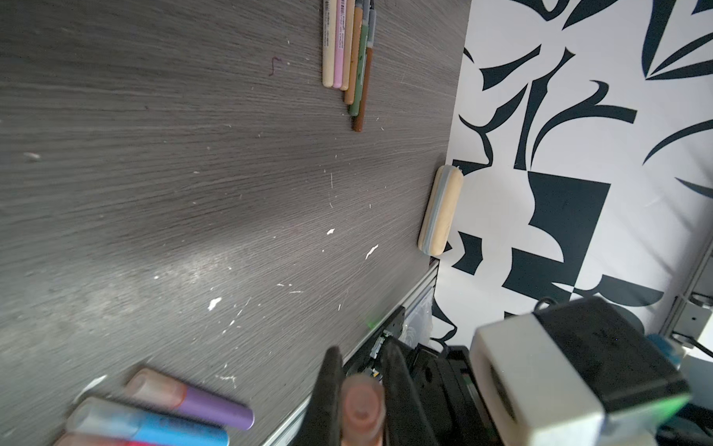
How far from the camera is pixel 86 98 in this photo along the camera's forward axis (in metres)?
0.13

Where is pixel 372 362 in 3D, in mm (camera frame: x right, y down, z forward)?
(30, 230, 476)

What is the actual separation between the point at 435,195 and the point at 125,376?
0.49 metres

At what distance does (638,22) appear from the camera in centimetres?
41.0

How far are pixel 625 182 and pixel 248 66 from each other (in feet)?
2.07

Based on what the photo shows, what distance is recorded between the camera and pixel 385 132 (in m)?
0.35

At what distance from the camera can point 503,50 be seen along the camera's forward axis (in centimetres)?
52.5

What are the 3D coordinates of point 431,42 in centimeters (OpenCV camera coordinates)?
(11.6, -26.1, 39.6)

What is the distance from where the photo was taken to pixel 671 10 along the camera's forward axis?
38.7 centimetres

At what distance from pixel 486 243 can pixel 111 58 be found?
0.68 metres

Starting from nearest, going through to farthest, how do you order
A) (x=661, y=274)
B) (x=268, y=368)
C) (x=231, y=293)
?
1. (x=231, y=293)
2. (x=268, y=368)
3. (x=661, y=274)

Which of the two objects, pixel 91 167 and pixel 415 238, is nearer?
pixel 91 167

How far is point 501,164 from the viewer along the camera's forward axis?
576 mm

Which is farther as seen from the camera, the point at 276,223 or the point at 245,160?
the point at 276,223

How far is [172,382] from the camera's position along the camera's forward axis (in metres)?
0.20

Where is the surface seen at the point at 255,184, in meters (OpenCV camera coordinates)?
(-0.083, -0.030, 0.216)

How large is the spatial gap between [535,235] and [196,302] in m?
0.63

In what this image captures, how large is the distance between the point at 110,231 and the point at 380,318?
1.394 ft

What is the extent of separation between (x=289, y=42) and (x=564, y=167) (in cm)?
55.8

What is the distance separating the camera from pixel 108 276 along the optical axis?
0.16 m

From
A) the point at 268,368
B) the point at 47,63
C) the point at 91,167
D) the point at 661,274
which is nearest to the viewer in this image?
the point at 47,63

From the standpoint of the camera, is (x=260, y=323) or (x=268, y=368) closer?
(x=260, y=323)

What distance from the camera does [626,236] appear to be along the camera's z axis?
0.48 metres
